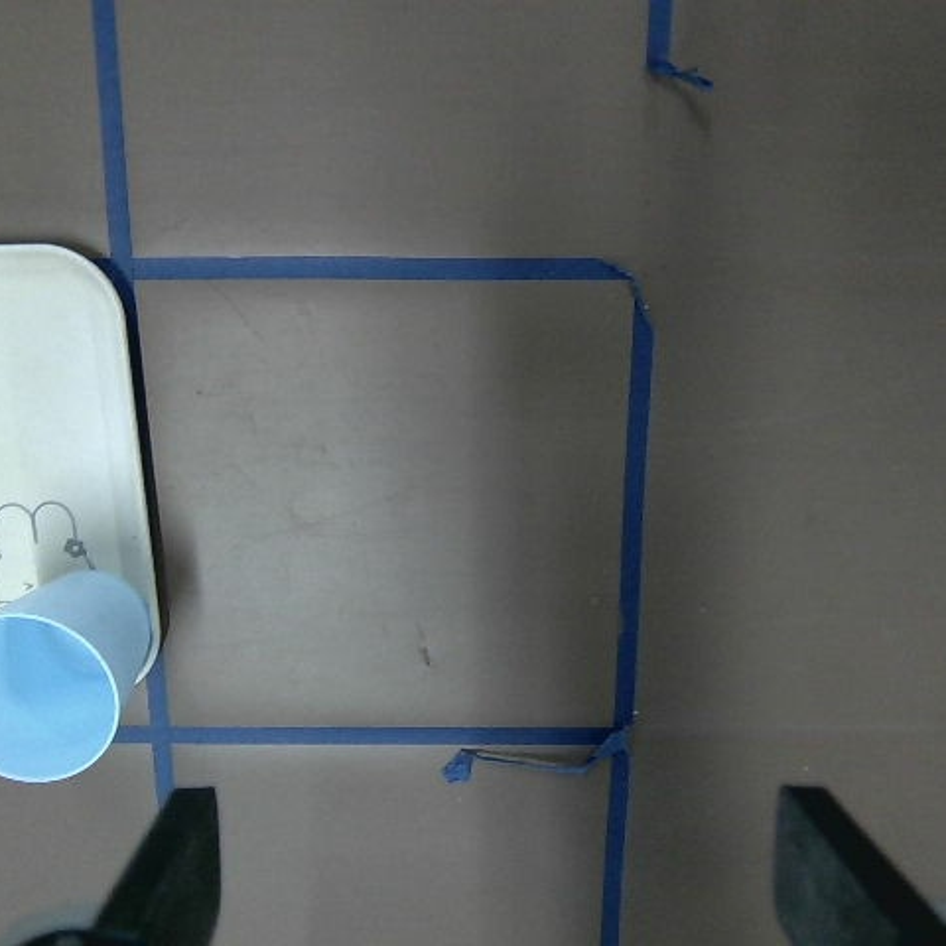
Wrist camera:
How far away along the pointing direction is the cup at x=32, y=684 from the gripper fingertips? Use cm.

26.1

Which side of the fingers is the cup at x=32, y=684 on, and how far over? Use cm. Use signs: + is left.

20.3

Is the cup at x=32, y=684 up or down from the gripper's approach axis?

down

